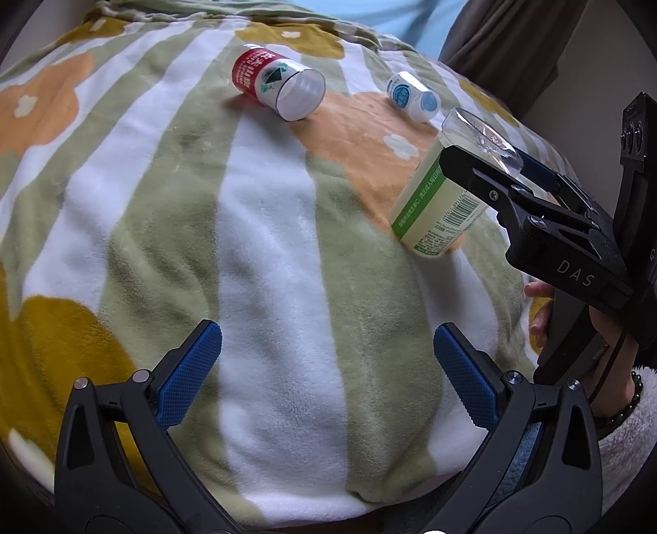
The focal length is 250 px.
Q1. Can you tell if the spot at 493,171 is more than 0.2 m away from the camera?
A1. No

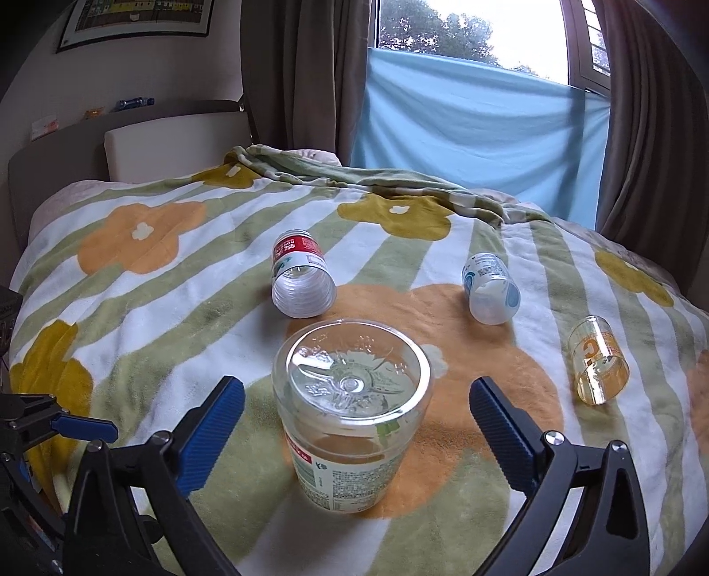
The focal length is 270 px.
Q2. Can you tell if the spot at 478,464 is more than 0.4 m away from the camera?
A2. No

